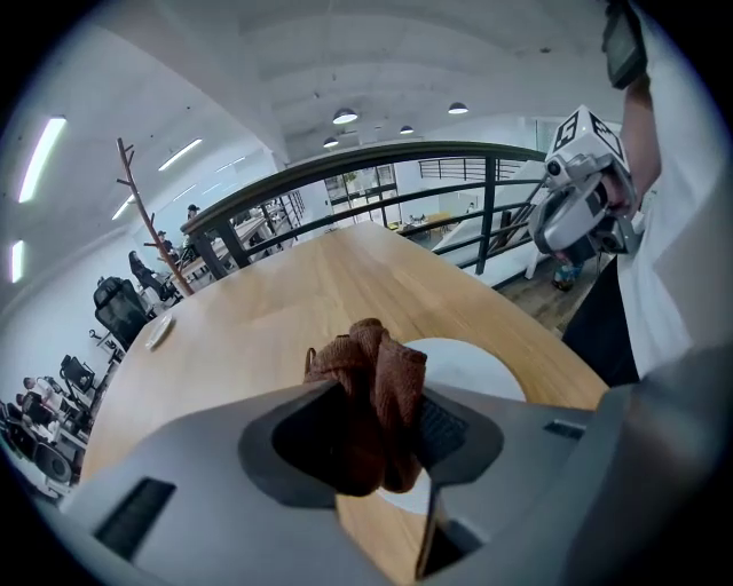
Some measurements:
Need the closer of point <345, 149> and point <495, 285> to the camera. Of point <345, 149> and point <495, 285>, the shallower in depth is point <495, 285>.
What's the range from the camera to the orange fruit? I can't see the orange fruit here.
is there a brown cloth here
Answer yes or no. Yes
